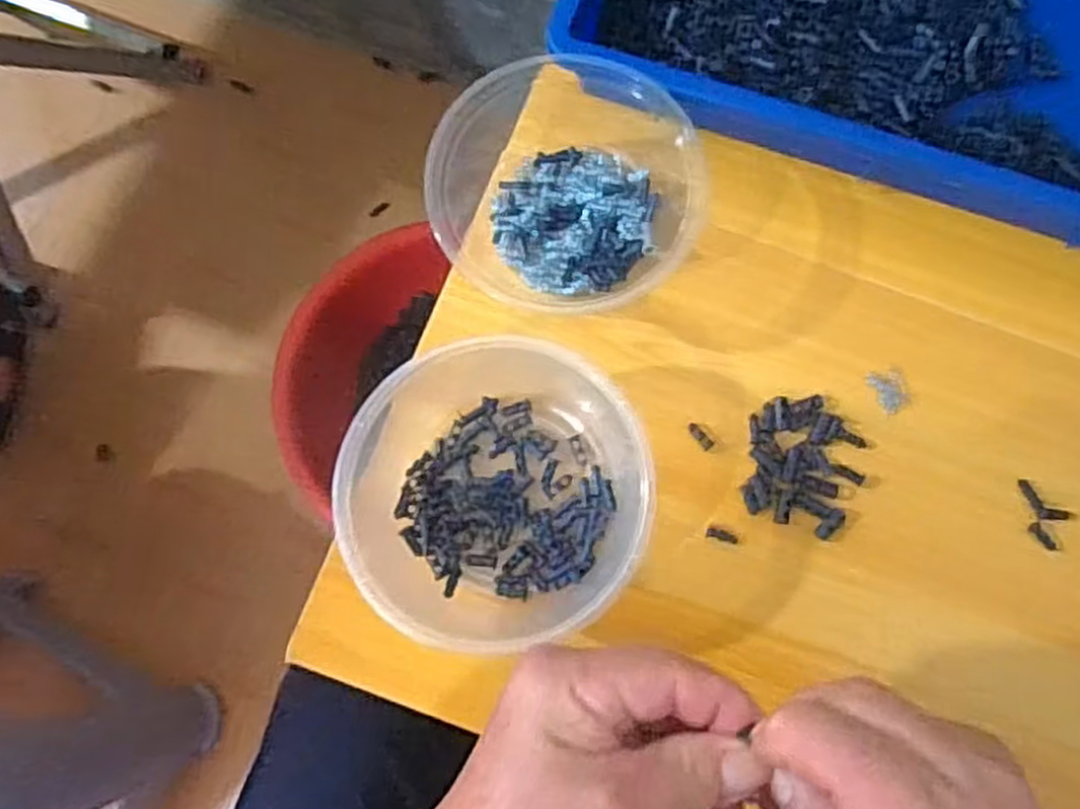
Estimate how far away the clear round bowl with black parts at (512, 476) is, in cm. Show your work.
Opposite edges: (332, 496), (655, 496)
Physical span ≈ 15.9 cm
Span in the image = 655 − 332 = 323 px
Focal length ≈ 810 px
Distance = focal length × physical span ÷ span in the image = 810 × 15.9 ÷ 323 = 39.9 cm
